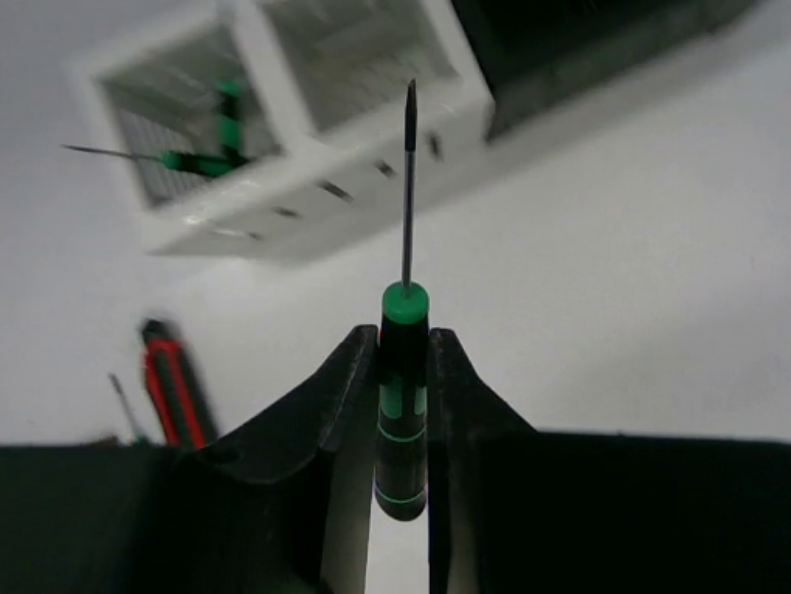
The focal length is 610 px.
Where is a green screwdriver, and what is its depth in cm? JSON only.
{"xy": [400, 464], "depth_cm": 16.3}
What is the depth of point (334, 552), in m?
0.08
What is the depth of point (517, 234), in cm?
40.5
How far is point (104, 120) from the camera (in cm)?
31.3
